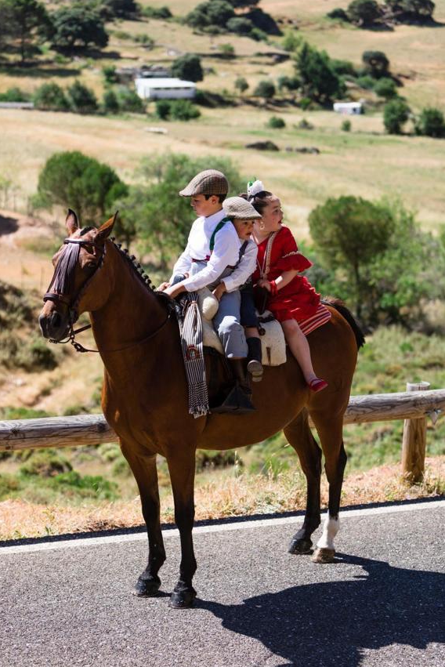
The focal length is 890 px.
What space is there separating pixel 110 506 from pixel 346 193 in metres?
59.2

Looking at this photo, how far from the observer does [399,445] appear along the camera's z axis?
85.7 ft

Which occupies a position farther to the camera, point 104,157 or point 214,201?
point 104,157

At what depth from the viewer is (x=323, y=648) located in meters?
5.53

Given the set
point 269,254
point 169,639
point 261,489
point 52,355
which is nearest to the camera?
point 169,639

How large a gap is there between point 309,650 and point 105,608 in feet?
4.68

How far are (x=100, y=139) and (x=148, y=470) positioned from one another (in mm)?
74218

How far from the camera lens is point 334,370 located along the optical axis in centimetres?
721

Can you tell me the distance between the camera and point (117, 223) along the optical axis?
155 ft

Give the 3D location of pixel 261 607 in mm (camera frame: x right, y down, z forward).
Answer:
(266, 1872, 6119)

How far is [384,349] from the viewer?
36811mm

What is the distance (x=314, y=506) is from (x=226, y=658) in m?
2.12

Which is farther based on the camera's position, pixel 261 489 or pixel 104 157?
pixel 104 157

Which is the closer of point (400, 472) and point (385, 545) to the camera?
point (385, 545)

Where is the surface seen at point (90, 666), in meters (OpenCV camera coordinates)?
(-0.78, 1.96, 5.25)

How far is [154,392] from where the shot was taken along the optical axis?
6018 mm

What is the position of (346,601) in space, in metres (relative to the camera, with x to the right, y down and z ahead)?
(0.87, 1.87, 6.24)

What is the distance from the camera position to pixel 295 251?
6768 mm

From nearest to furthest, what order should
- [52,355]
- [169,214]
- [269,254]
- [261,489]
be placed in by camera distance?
[269,254] < [261,489] < [52,355] < [169,214]

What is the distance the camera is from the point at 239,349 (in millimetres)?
6083

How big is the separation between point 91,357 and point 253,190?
28459 mm

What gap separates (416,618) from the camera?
6003 mm

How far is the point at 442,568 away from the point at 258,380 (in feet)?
6.85
